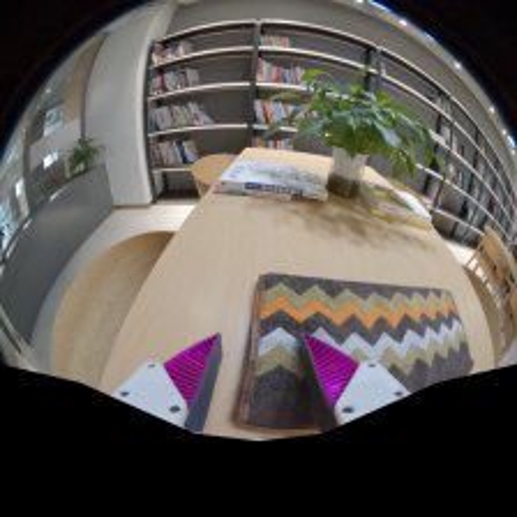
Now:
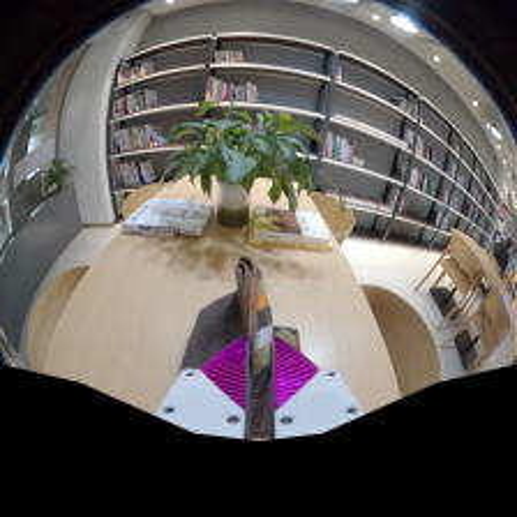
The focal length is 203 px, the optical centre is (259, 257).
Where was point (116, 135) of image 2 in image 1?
[154, 113]
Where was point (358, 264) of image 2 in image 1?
hidden
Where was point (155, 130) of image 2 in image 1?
[199, 109]
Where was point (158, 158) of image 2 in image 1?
[204, 136]
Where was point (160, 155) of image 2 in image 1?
[204, 135]
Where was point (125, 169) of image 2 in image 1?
[165, 148]
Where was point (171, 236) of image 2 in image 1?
[289, 199]
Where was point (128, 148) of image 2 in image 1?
[169, 126]
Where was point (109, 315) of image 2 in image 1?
[250, 291]
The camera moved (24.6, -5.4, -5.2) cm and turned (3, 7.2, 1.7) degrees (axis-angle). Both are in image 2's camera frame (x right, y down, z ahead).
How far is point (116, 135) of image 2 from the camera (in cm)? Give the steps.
Match in image 1: (154, 113)
Lens distortion: too large to triangulate
Estimated depth ≈ 140.5 cm
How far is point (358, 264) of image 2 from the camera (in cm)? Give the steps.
Match in image 1: hidden, so can't triangulate
Estimated depth ≈ 181.6 cm
